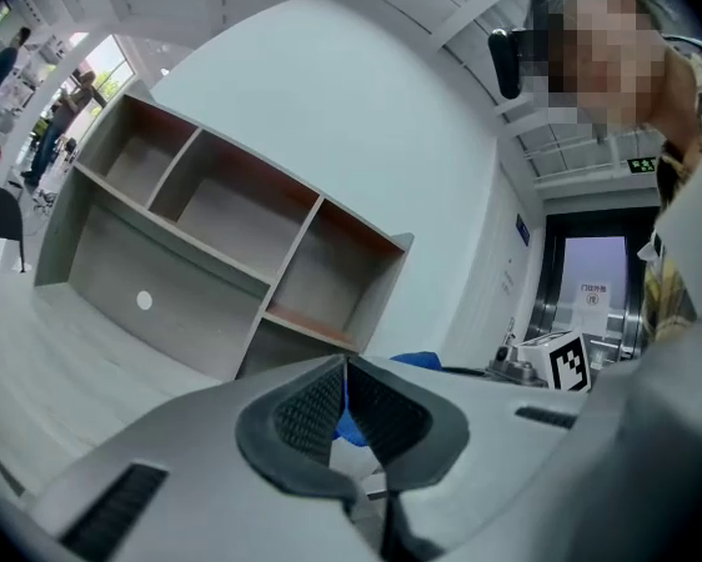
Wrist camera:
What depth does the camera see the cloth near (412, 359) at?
Around 0.184 m.

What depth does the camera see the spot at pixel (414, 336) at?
Around 0.715 m.

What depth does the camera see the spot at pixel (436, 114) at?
Around 0.678 m.

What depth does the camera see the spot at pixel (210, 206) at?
Around 0.400 m.

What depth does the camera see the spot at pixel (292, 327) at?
Around 0.383 m.

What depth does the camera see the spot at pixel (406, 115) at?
Around 0.611 m.

